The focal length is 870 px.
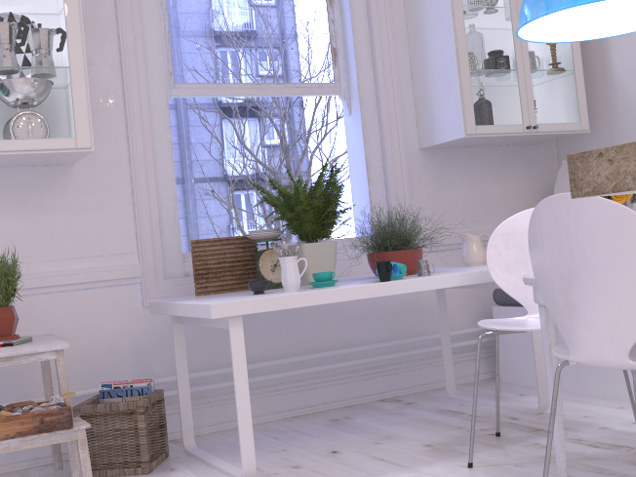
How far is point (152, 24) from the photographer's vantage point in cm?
395

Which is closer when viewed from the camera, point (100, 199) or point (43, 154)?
point (43, 154)

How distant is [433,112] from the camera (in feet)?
14.5

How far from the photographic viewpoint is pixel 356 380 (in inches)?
169

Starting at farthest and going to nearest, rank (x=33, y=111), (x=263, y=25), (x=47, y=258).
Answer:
(x=263, y=25) > (x=47, y=258) > (x=33, y=111)

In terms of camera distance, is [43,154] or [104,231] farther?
[104,231]

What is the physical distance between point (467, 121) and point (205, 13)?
1.39m

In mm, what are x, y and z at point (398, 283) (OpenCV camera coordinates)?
(300, 167, 3244)

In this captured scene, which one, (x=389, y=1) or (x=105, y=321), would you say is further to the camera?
(x=389, y=1)

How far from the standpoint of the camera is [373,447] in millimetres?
3305

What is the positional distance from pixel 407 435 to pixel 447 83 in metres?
1.78

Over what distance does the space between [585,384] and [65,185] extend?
2.45 meters

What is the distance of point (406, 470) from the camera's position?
2929 millimetres

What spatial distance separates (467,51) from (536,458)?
6.92 feet

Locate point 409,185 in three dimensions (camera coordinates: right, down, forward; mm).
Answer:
(472, -273, 4479)

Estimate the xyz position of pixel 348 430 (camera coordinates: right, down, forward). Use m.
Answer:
(0.13, 0.80, 3.64)

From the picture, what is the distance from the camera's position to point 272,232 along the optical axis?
3608 mm

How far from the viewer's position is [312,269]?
3570 mm

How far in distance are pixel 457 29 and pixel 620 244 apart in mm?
2495

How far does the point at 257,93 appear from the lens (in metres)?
4.28

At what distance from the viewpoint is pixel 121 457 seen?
3239 millimetres

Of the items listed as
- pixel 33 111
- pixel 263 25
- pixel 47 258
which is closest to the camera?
pixel 33 111

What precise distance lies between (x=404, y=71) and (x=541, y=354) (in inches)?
67.4
